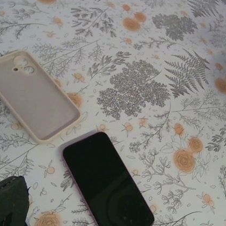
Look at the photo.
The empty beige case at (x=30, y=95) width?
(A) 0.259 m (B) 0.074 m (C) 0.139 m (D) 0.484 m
(B) 0.074 m
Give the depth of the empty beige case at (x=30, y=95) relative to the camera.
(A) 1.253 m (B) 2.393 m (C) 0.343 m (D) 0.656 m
(C) 0.343 m
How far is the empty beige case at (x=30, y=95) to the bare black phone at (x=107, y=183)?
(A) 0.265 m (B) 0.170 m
(B) 0.170 m
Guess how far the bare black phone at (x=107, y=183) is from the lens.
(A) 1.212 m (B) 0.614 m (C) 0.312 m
(C) 0.312 m
